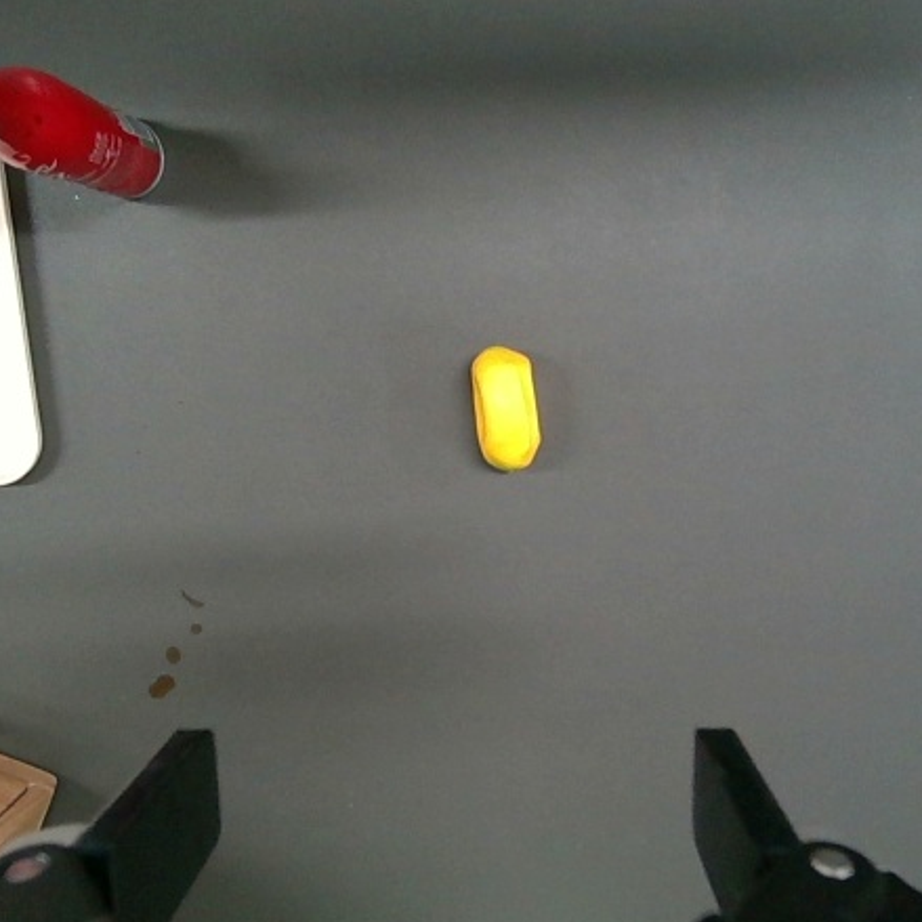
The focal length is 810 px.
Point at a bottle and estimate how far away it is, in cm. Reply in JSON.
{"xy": [40, 124], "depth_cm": 40.3}
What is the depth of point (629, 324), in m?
0.557
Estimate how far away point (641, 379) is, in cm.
56.4
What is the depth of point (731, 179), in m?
0.541
